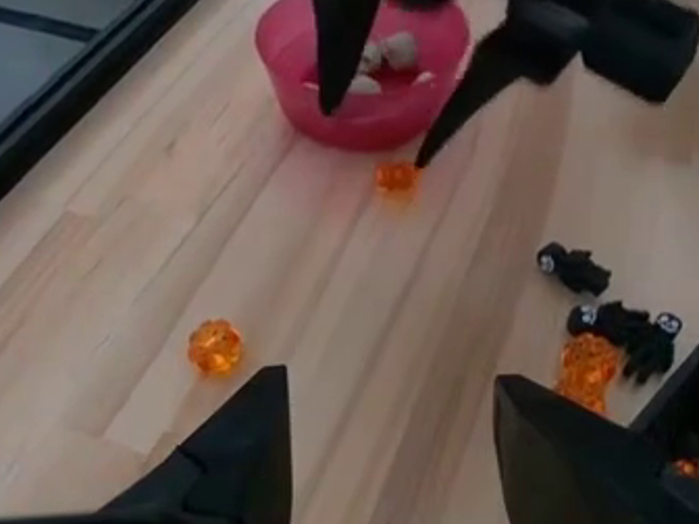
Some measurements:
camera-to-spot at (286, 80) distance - 14 in
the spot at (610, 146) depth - 15 in
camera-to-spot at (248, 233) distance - 14 in
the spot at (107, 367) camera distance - 12 in
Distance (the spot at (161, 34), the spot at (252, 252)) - 8 in
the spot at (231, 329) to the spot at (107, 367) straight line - 2 in
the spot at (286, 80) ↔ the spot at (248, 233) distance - 3 in
